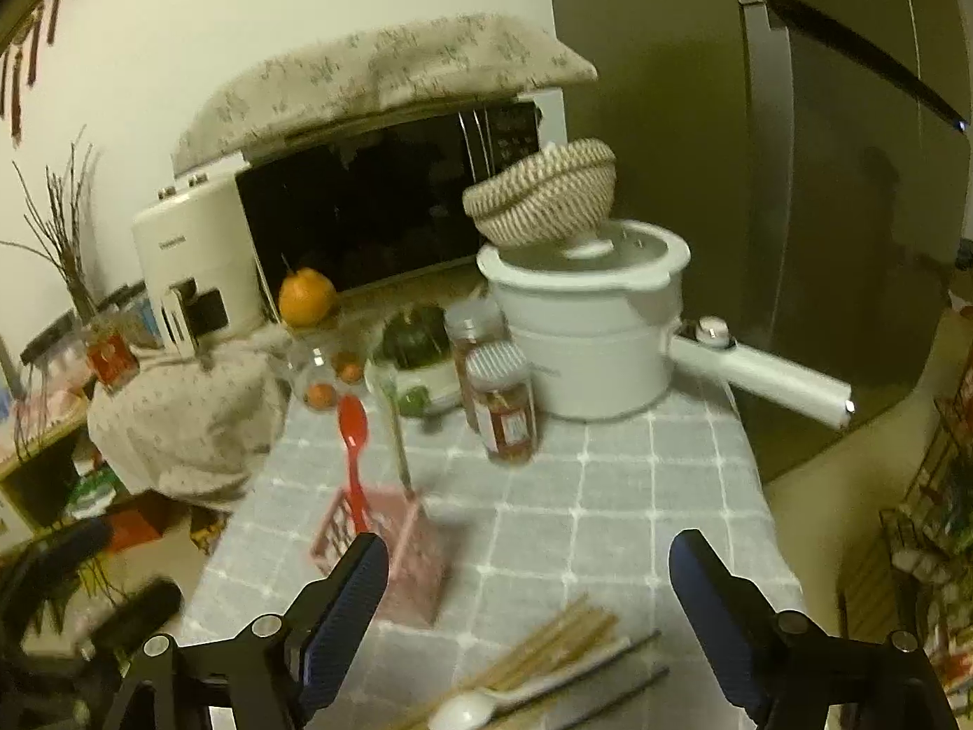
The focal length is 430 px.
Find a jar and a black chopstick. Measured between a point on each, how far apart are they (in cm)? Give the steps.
Jar: at (498, 371), depth ≈ 38.6 cm
Black chopstick: at (661, 671), depth ≈ 26.9 cm
Offset in the image plane ≈ 26.1 cm
Depth offset = 38.6 - 26.9 = 11.7 cm
Distance = sqrt(offset in the image plane^2 + depth offset^2) = sqrt(26.1^2 + 11.7^2) = 28.6 cm
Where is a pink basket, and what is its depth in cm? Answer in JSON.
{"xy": [416, 564], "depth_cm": 29.5}
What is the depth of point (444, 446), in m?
0.487
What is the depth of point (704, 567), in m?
0.091
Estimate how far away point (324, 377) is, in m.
0.558
